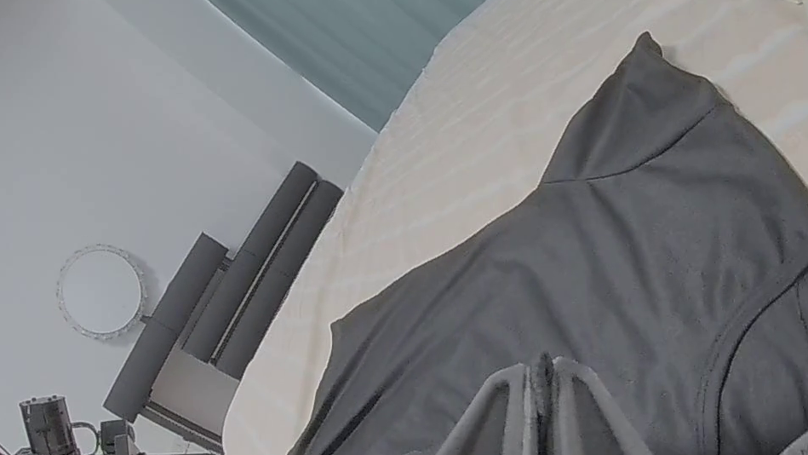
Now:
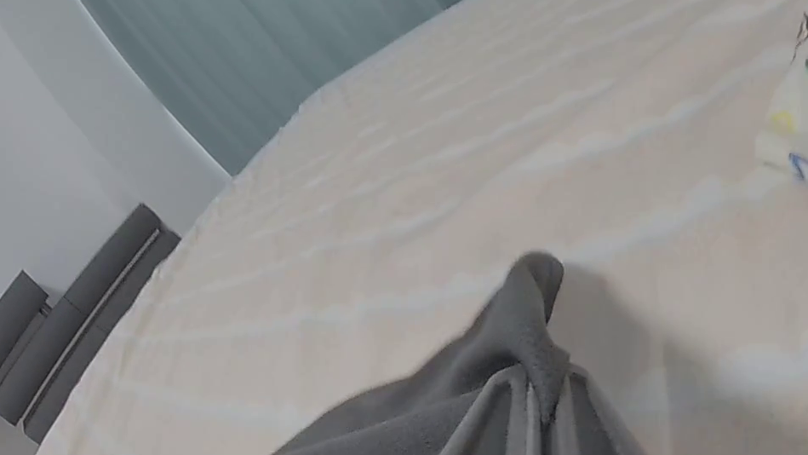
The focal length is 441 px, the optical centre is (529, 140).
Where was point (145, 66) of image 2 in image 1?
[281, 47]
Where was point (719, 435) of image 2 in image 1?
[727, 85]
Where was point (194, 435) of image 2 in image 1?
[445, 224]
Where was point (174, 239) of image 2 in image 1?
[333, 184]
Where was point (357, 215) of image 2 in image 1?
[531, 83]
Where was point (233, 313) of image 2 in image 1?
[450, 165]
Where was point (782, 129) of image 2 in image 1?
out of view
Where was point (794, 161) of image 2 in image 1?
out of view
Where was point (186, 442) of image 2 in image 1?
[440, 231]
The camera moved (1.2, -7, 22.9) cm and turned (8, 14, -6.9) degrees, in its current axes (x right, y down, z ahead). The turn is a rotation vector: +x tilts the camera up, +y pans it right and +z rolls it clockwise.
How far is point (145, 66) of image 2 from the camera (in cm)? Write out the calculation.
Same point in image 1: (281, 47)
Lens distortion: too large to triangulate
Depth by eye ≈ 176.7 cm
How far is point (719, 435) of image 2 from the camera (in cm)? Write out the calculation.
Same point in image 1: (727, 85)
Lens distortion: too large to triangulate
Depth by eye ≈ 11.1 cm
